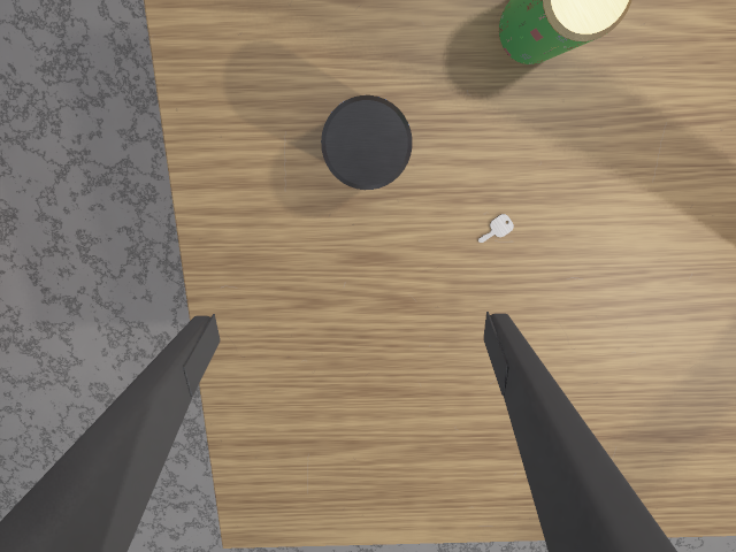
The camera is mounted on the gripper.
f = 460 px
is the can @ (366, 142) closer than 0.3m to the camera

no

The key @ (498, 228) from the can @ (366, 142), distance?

0.200m

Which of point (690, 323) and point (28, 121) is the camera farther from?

point (28, 121)

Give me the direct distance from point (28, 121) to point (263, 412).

1.065m

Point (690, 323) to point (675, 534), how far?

0.309m

